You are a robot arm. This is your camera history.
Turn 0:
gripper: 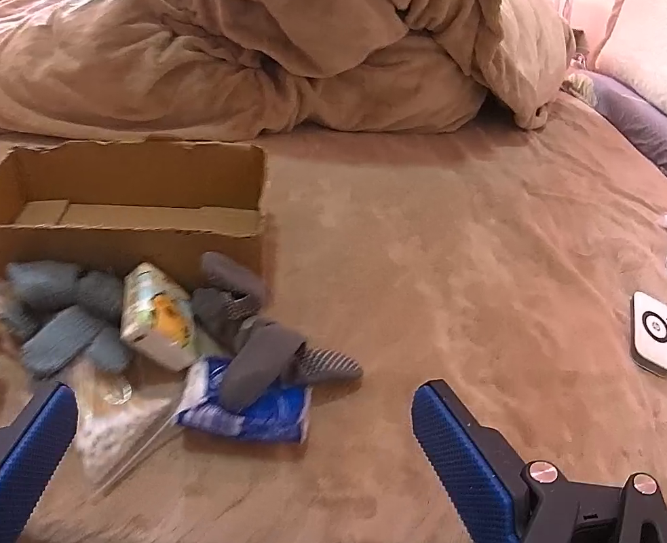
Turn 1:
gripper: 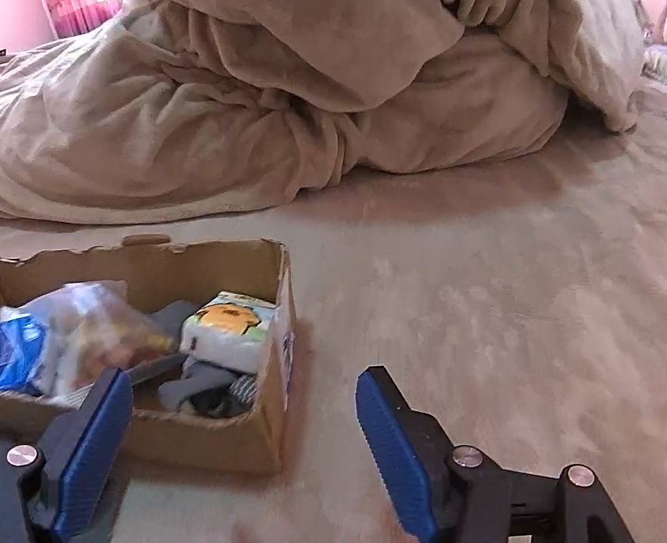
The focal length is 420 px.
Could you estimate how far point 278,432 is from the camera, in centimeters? 20.3
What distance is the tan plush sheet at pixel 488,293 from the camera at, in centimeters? 29.0
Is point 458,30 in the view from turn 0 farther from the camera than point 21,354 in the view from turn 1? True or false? True
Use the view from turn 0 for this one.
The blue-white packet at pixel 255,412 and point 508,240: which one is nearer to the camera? blue-white packet at pixel 255,412
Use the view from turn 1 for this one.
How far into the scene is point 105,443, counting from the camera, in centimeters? 8.3
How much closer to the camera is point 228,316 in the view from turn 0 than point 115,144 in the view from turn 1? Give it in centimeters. 10.3
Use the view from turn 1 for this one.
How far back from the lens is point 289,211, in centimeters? 39.8
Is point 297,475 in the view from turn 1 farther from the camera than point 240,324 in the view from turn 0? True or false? False
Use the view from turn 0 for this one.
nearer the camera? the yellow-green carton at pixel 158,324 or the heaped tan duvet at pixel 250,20 yellow-green carton
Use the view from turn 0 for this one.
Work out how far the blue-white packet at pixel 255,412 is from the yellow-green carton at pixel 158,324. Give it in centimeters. 7.7
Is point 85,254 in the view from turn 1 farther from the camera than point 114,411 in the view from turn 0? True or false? True
